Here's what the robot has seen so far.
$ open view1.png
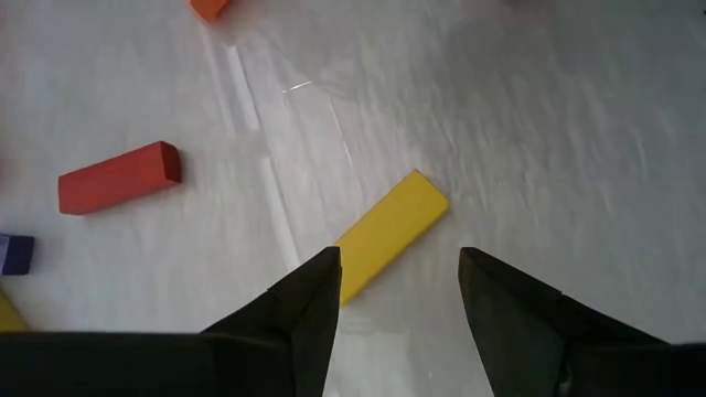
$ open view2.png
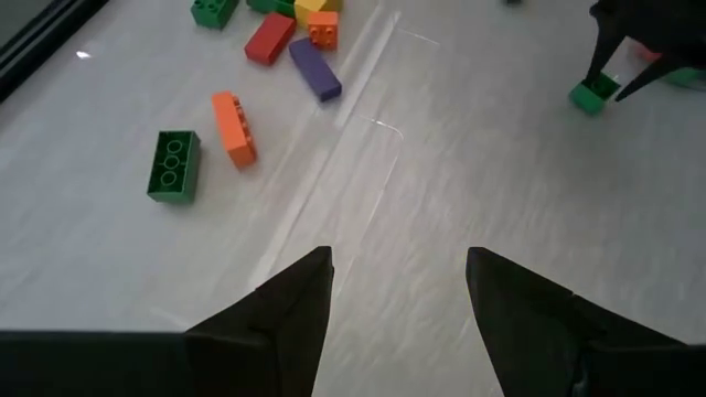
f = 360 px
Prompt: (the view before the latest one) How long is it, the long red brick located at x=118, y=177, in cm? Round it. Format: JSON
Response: {"estimate_cm": 8}

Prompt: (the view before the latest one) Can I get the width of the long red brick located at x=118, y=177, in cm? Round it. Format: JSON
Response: {"estimate_cm": 3}

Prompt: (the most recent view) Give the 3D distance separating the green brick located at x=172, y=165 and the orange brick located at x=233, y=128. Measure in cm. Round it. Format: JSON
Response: {"estimate_cm": 7}

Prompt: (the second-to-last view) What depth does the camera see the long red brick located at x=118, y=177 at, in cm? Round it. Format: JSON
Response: {"estimate_cm": 21}

